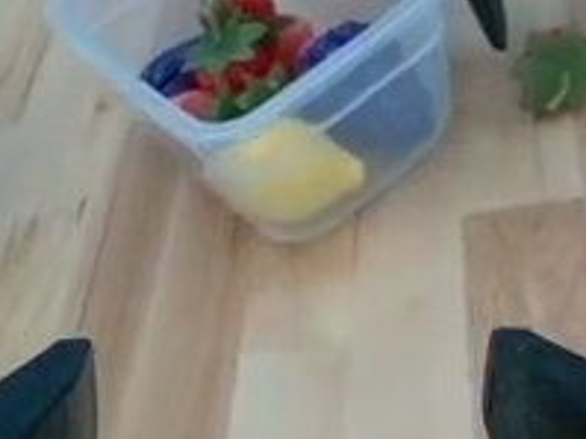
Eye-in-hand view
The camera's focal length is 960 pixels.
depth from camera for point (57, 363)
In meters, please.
0.096 meters

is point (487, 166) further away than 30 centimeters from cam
yes

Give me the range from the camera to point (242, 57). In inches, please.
16.7 inches

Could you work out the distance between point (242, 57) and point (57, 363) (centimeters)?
34.0 centimeters

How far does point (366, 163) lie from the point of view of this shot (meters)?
0.380 meters

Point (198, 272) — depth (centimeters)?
40.7 centimeters

